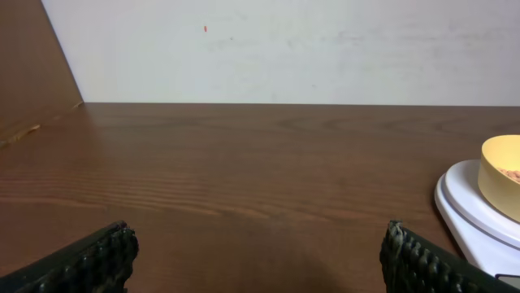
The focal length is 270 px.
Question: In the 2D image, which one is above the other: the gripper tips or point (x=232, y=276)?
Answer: the gripper tips

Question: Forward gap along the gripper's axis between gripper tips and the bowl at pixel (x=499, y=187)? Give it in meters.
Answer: 0.13 meters

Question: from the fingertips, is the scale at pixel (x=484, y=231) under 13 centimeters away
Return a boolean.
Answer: false

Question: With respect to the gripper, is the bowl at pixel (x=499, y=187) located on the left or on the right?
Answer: right

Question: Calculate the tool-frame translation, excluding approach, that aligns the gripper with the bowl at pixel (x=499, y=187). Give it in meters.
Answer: right: 0.22 meters; down: 0.07 meters

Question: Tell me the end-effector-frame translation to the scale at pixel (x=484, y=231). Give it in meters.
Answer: right: 0.22 meters; down: 0.11 meters; forward: 0.12 meters

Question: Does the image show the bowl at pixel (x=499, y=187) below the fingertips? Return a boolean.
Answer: false

